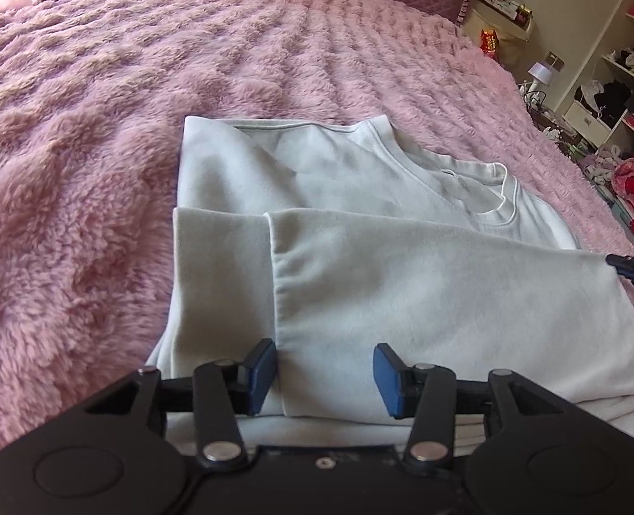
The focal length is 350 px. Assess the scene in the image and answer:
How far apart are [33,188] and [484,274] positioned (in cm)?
29.3

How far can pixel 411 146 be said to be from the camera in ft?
1.102

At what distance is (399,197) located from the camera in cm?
26.2

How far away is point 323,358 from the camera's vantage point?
153 millimetres

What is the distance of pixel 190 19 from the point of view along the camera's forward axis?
483mm

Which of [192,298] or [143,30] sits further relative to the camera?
[143,30]

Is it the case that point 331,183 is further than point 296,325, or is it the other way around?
point 331,183

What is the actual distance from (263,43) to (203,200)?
0.403 m

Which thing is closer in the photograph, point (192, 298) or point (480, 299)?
point (192, 298)

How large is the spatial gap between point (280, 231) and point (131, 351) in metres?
0.093

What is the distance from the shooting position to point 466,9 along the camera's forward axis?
4.516ft

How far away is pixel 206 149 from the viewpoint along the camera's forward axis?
0.232m

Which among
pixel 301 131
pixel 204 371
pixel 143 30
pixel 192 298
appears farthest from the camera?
pixel 143 30

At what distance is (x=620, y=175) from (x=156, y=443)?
2.447 metres

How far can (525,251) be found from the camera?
253 mm

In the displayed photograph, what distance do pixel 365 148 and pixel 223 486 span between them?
29.3cm

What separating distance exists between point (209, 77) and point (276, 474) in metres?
0.358

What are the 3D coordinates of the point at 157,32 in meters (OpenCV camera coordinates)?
(-0.228, -0.319, 0.393)

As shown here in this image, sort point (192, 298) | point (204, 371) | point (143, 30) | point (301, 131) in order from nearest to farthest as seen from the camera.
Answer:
point (204, 371), point (192, 298), point (301, 131), point (143, 30)

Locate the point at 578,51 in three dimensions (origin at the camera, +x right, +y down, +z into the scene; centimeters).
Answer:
(180.5, -146.4, 165.5)

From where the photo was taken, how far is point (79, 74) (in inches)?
10.22

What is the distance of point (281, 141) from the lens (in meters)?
0.278

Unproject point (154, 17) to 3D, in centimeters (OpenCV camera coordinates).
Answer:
(-27.7, -40.6, 45.4)
